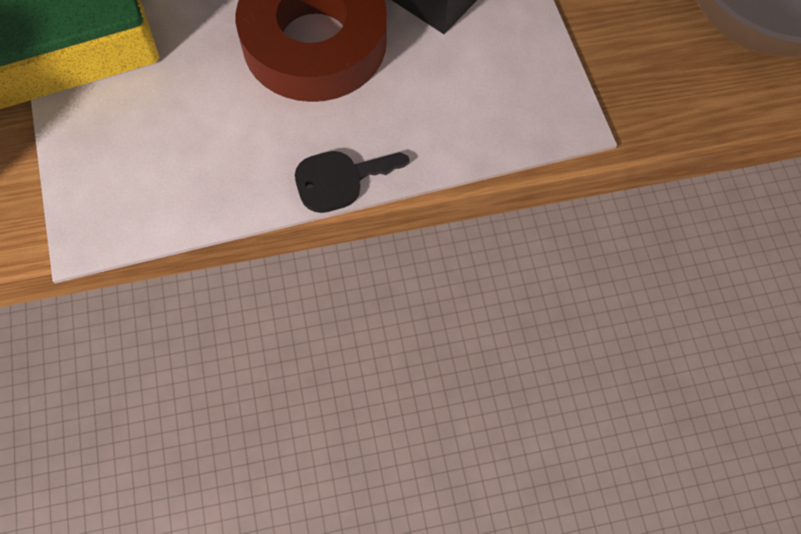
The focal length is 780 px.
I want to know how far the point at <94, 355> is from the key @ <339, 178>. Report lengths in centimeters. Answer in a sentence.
In the real scene, the point at <94, 355> and the key @ <339, 178> are separated by 87.0 centimeters, point to point.
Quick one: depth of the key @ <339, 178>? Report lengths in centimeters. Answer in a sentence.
The estimated depth of the key @ <339, 178> from the camera is 34.0 centimeters.
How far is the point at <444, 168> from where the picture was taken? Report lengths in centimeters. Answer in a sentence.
Judging by eye, the point at <444, 168> is 34.7 centimeters from the camera.
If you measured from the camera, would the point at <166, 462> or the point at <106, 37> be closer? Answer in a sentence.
In this photo, of the point at <166, 462> and the point at <106, 37>, the one closer to the camera is the point at <106, 37>.
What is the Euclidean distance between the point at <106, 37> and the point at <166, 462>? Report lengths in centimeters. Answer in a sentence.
distance from the point at <106, 37> to the point at <166, 462> is roughly 81.0 centimeters
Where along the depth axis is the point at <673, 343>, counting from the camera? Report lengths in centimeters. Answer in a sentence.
Along the camera's viewing axis, the point at <673, 343> is 111.5 centimeters out.
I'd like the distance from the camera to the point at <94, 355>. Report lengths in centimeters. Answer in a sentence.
In this image, the depth of the point at <94, 355> is roughly 109.5 centimeters.
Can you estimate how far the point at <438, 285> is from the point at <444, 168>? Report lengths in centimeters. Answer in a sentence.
The 3D distance between the point at <444, 168> and the point at <438, 285> comes to 79.9 centimeters.
